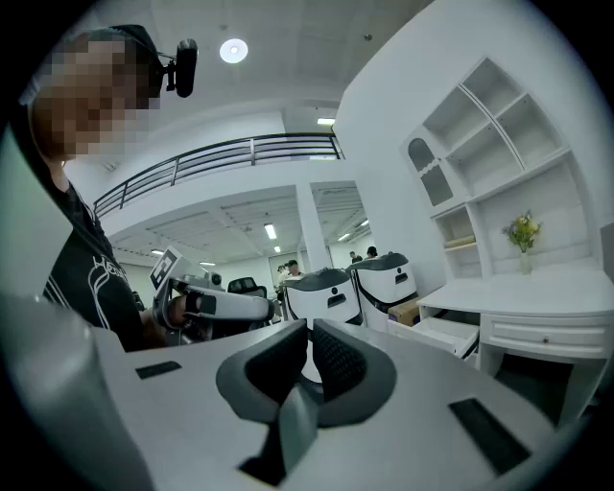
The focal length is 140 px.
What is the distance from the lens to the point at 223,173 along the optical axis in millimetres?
2071

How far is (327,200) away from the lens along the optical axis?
131.60 inches

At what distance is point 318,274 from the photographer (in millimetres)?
1134

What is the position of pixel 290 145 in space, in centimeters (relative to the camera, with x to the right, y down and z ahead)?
(-38.5, -208.8, 264.9)

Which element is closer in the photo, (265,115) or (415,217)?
(415,217)

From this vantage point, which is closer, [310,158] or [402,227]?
[402,227]

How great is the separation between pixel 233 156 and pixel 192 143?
1295 mm

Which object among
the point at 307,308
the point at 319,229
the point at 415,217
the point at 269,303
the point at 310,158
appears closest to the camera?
the point at 269,303

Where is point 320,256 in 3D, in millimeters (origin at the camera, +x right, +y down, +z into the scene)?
(171, 153, 2022)

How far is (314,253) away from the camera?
202.1 cm

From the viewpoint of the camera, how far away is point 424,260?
4.217 feet

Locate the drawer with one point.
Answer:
(448,334)

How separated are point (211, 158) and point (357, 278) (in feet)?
11.27

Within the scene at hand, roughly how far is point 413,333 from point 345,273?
0.77 metres

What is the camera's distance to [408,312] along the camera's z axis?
857 millimetres

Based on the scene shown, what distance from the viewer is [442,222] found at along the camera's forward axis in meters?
0.91

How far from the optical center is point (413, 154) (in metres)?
0.93

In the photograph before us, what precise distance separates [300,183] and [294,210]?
4.477ft
